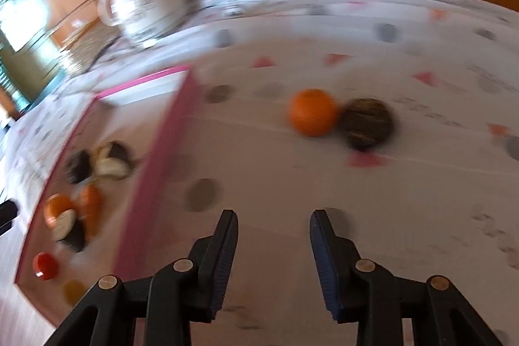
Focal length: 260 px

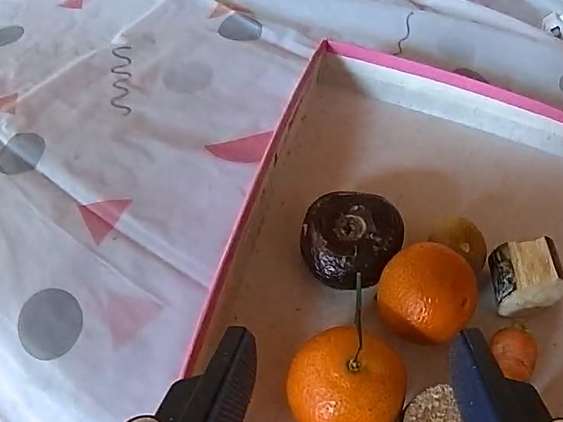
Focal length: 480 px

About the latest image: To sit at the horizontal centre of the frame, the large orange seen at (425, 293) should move left.
